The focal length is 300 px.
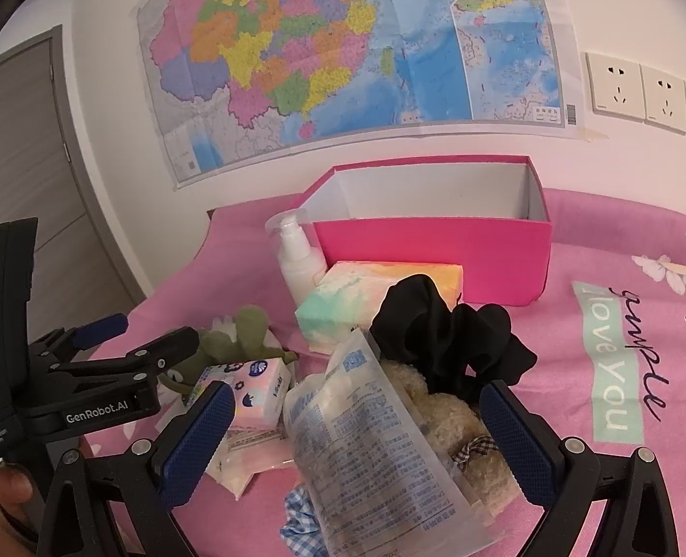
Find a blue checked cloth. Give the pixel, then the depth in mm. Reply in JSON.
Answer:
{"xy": [303, 527], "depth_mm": 121}

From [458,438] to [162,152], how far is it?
3.065 ft

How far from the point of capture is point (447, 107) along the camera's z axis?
13.70 inches

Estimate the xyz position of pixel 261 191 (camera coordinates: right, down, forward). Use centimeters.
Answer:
(-17.6, -18.8, 60.6)

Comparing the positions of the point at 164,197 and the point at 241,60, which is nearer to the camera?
the point at 241,60

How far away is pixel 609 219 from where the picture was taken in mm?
284

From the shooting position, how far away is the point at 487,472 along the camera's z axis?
11.1cm

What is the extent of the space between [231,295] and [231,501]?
289 millimetres

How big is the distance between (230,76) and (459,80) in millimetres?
431

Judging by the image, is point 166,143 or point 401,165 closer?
point 401,165

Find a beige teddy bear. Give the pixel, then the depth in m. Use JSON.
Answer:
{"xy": [458, 431], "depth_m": 0.133}

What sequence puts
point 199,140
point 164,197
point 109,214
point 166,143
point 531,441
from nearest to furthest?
point 531,441, point 199,140, point 166,143, point 164,197, point 109,214

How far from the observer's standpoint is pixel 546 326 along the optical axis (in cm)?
21.7

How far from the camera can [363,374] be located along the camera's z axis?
156 mm

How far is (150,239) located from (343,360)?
119.4 cm

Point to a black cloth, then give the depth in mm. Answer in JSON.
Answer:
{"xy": [443, 338], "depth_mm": 153}

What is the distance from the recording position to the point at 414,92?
1.168 ft

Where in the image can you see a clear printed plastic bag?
(366,460)

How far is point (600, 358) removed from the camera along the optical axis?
0.540ft

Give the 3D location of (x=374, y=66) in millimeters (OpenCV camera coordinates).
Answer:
(42, -312, 355)

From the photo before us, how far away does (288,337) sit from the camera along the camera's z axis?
0.958ft
